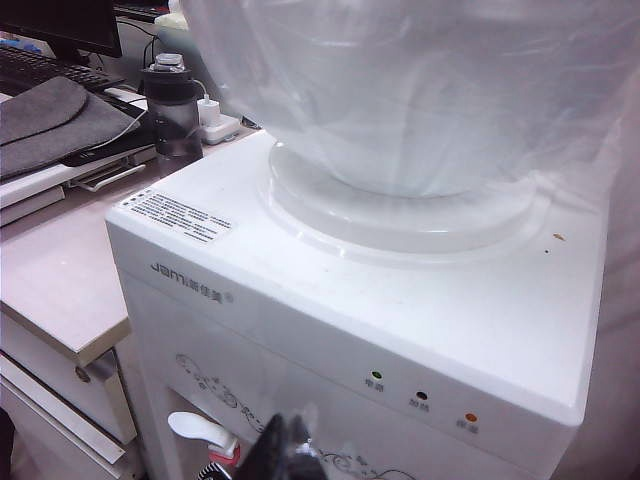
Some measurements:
(1) What's the depth to the surface at (333,176)?
Options: 69.6 centimeters | 31.1 centimeters | 104.0 centimeters | 46.5 centimeters
Solution: 31.1 centimeters
(2) Which is more close to camera, the surface at (103,305) or the surface at (62,176)?
Options: the surface at (103,305) | the surface at (62,176)
Solution: the surface at (103,305)
(3) Give the depth of the surface at (130,55) relative to the camera.
Options: 59.7 centimeters | 20.5 centimeters | 35.0 centimeters | 101.8 centimeters
Solution: 101.8 centimeters
(4) What's the z-distance of the surface at (351,398) from the camera?
Options: 15.6 centimeters | 41.1 centimeters | 25.3 centimeters
Solution: 25.3 centimeters
(5) Let me know the depth of the surface at (513,286).
Options: 11.1 centimeters | 25.7 centimeters | 16.9 centimeters
Solution: 25.7 centimeters
(6) Checking: how far is the surface at (147,143) from my camera right now?
Options: 41.6 centimeters | 74.5 centimeters | 133.4 centimeters
Solution: 74.5 centimeters
(7) Using depth, how far is the surface at (103,305) from the surface at (130,55)?
Options: 71.7 centimeters | 33.4 centimeters
Solution: 71.7 centimeters
